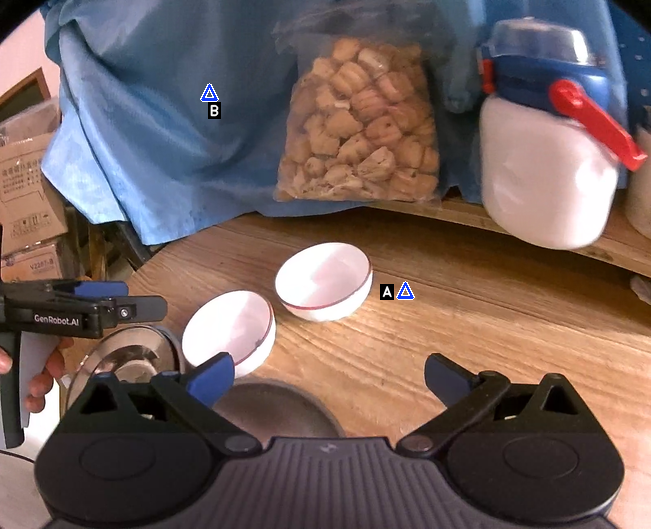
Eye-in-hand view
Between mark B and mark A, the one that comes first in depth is mark A.
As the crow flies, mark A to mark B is 0.354 meters.
